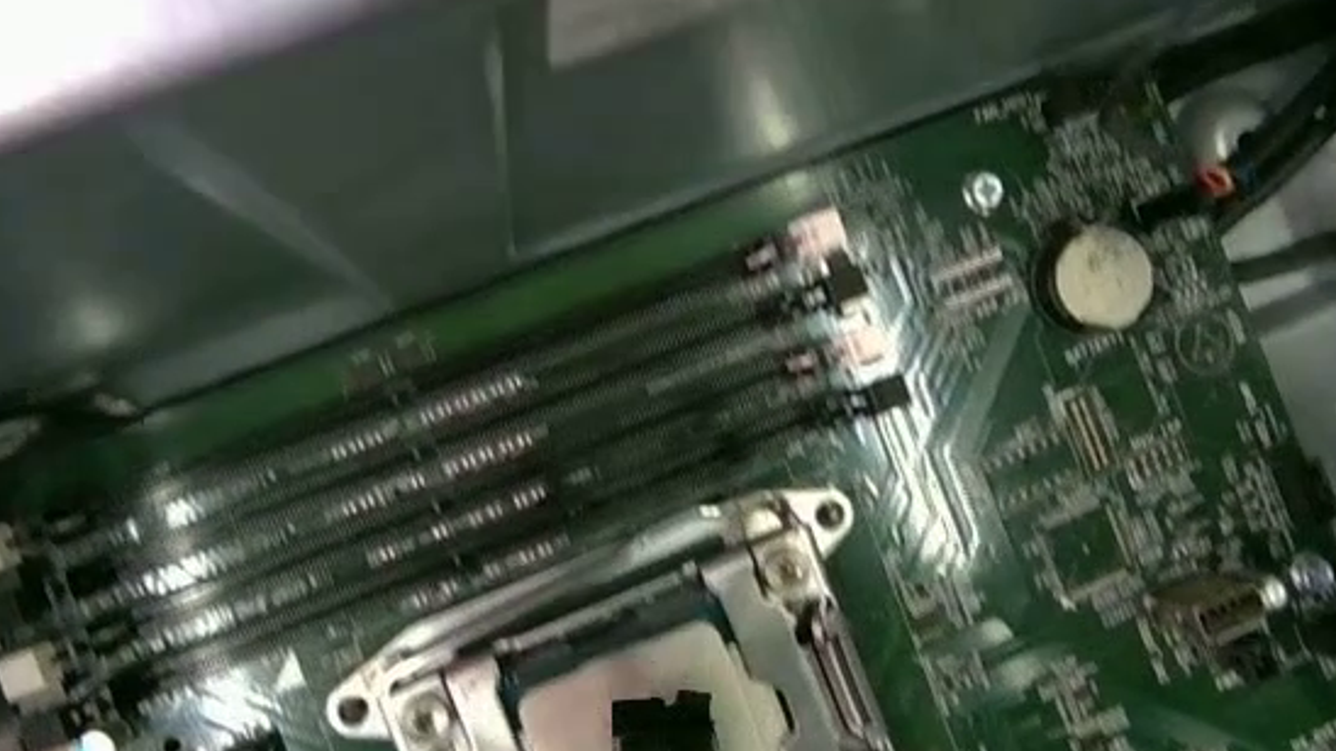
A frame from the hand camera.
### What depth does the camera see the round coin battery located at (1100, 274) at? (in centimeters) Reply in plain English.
The round coin battery located at (1100, 274) appears at a camera distance of 18.4 cm.

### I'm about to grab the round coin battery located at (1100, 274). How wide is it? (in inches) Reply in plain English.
A gripper closing on the round coin battery located at (1100, 274) needs an opening of about 0.9 in.

